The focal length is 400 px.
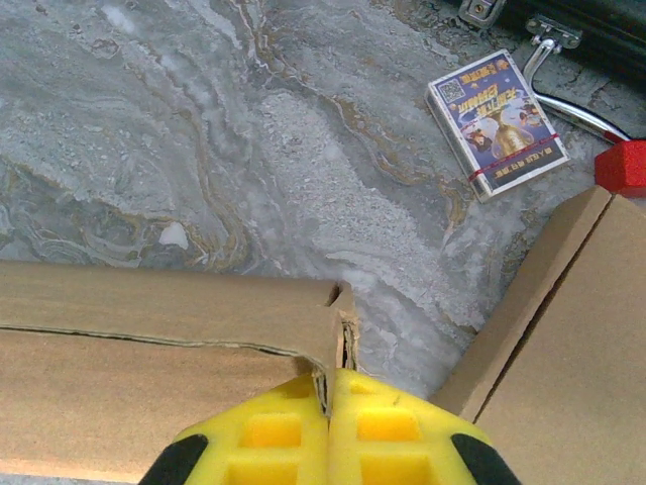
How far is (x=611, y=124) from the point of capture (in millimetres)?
263

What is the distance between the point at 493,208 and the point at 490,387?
122 mm

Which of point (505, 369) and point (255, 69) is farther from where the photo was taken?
point (255, 69)

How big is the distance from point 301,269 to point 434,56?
18.3 centimetres

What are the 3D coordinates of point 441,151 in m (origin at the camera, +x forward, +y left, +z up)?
(0.278, -0.083, 0.065)

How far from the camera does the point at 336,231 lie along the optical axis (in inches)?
10.82

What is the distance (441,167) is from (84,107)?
27.0 cm

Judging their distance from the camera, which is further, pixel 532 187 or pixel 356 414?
pixel 532 187

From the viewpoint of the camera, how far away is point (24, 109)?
0.981 feet

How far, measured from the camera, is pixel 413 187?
276mm

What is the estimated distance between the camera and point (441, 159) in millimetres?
277

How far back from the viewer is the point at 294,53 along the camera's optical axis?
29.3cm

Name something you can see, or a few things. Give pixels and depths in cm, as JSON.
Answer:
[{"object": "card pack", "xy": [497, 122], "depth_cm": 25.9}]

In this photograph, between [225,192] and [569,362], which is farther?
[225,192]

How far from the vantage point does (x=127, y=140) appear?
29.1 cm

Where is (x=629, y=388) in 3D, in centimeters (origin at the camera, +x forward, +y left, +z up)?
(20.4, -16.0, -7.6)

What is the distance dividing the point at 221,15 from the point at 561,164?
0.268 metres

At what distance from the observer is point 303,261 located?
27.3 centimetres
